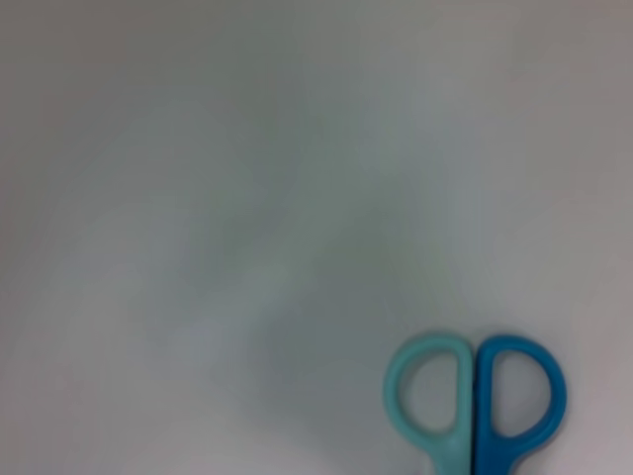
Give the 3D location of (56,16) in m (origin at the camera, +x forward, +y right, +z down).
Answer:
(0.194, -0.085, -0.071)

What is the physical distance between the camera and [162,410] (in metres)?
0.194

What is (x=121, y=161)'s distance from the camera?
194 mm

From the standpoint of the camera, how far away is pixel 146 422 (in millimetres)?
195

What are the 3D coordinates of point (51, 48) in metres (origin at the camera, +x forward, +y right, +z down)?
(0.194, -0.087, -0.061)

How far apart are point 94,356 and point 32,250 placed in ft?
0.131

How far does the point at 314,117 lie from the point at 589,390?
0.390 feet

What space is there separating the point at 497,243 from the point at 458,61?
5.7 cm

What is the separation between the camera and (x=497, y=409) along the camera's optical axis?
186 millimetres

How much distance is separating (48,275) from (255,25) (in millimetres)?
104

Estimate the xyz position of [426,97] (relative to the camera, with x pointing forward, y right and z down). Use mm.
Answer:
(185, 32, -44)

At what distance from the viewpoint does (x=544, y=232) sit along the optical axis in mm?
183

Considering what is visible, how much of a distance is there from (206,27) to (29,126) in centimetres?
6.6

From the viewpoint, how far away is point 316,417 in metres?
0.190

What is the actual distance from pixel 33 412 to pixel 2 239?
5.7 centimetres

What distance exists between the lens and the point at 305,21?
188 mm

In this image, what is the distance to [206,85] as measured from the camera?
191mm

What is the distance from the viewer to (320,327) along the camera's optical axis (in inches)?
7.46
